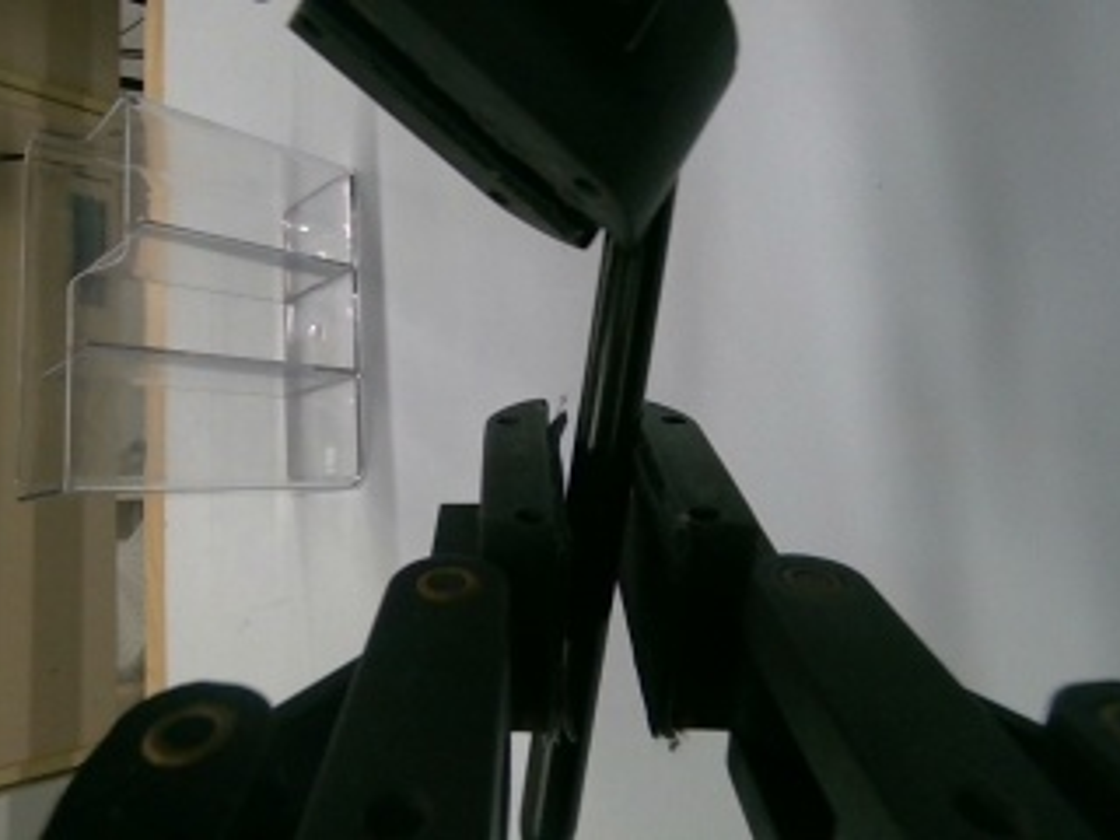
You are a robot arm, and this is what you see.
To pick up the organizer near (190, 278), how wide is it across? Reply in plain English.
Around 11.6 centimetres across.
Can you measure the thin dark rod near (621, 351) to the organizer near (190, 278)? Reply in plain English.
It comes to 20.6 centimetres.
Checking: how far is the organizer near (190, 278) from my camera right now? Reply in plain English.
Approximately 24.7 centimetres.
